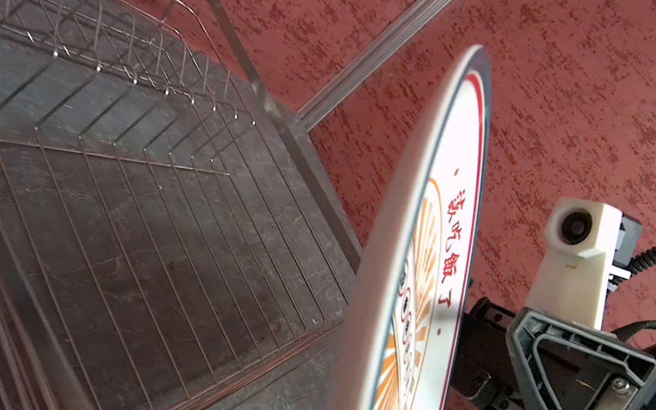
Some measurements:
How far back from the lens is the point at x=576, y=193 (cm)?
68.6 centimeters.
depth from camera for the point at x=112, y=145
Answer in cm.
Its depth is about 38.3 centimeters.
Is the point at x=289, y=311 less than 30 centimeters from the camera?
no
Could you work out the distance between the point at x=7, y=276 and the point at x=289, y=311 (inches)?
Just about 13.6 inches.
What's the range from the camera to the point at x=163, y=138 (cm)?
Approximately 45.5 centimeters.
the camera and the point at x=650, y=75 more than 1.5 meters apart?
no
